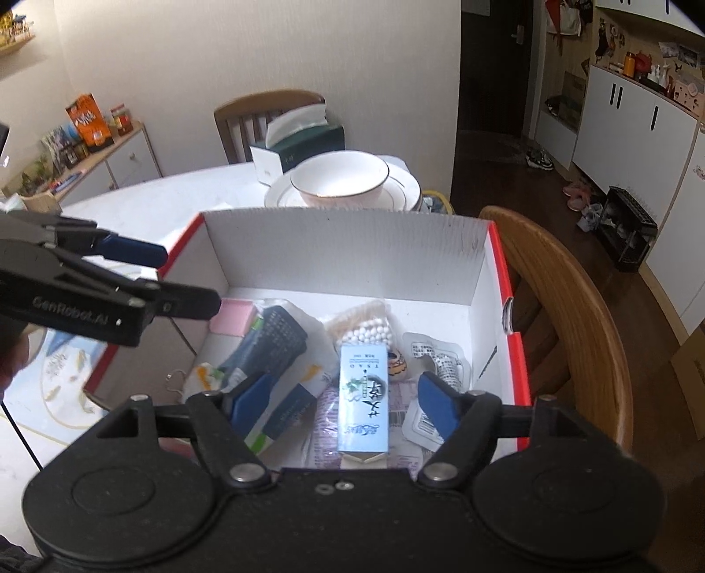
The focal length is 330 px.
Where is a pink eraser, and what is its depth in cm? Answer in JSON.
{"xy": [233, 317], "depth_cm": 34.5}
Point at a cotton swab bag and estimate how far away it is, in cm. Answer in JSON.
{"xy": [368, 329], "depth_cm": 25.8}
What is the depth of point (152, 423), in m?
0.070
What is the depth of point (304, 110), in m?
0.490
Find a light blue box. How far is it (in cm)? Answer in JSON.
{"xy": [365, 392], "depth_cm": 19.6}
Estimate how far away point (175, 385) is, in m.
0.276
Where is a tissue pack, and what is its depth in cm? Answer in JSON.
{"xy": [269, 347], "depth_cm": 19.4}
